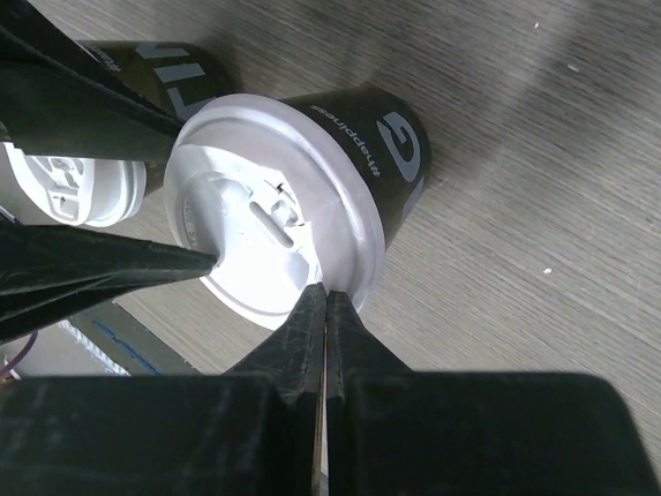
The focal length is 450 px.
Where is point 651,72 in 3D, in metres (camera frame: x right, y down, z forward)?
(0.116, -0.064, 0.160)

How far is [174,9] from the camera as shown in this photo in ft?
0.85

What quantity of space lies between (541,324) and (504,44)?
5.31 inches

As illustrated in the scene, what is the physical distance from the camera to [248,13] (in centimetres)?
23.5

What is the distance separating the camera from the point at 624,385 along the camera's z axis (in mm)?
219

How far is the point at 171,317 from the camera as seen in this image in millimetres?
420

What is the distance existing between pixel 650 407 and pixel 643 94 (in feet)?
0.49

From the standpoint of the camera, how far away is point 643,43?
0.16 m

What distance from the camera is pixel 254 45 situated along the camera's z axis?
9.49 inches

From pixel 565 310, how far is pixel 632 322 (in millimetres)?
28

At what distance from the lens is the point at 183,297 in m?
0.39

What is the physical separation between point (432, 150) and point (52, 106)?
0.510 ft

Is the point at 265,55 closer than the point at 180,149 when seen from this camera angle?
No

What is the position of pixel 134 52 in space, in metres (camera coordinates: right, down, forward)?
(-0.093, -0.092, 0.211)

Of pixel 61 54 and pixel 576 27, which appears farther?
pixel 576 27

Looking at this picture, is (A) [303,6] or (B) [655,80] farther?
(A) [303,6]

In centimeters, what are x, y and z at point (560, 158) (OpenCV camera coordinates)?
(9.7, -3.8, 18.8)

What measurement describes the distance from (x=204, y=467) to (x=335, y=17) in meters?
0.22

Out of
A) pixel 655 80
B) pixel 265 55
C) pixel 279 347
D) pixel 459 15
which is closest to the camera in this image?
pixel 279 347

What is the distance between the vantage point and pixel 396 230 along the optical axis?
0.17 meters

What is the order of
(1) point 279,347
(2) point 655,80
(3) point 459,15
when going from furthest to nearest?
(3) point 459,15, (2) point 655,80, (1) point 279,347

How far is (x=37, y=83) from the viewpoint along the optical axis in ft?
0.42

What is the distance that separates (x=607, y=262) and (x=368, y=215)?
0.13 m
